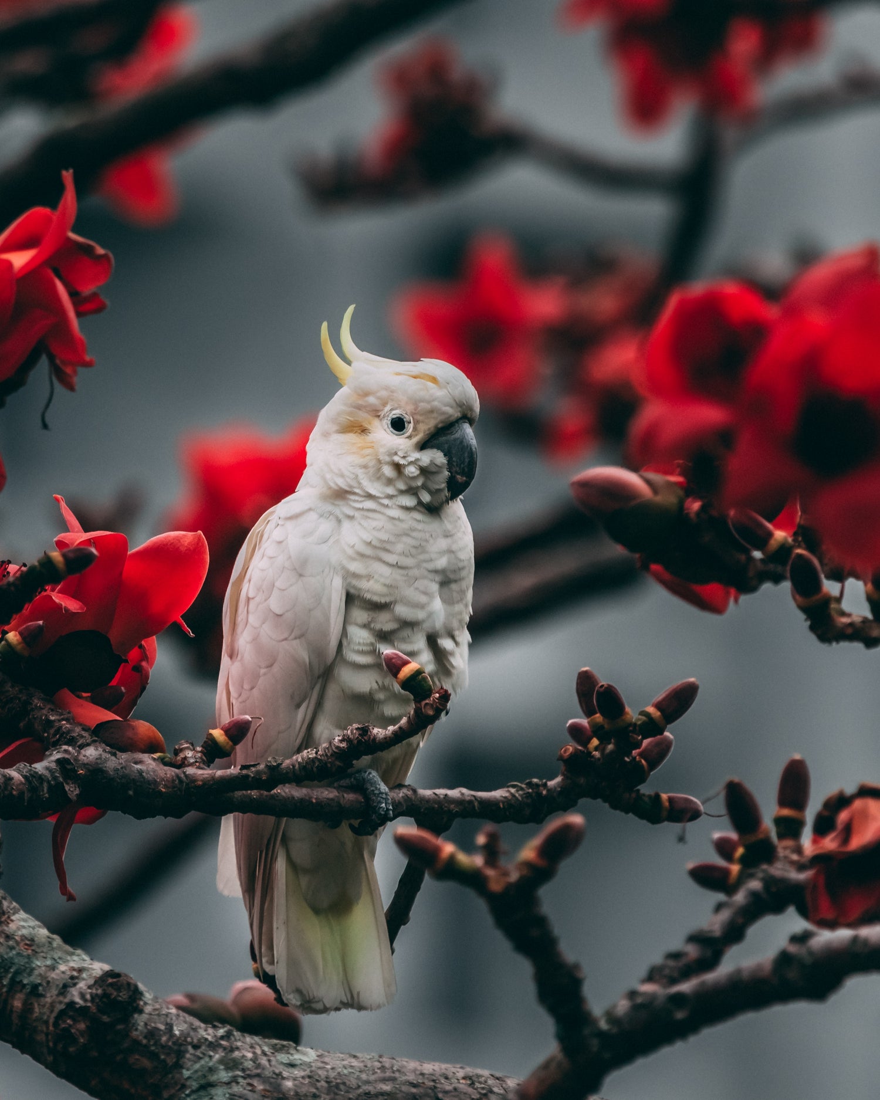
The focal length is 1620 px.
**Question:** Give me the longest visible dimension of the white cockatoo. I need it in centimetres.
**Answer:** 44.0 centimetres

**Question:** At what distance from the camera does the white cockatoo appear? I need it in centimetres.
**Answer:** 112.7 centimetres

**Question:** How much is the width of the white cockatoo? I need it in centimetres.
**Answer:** 16.3 centimetres

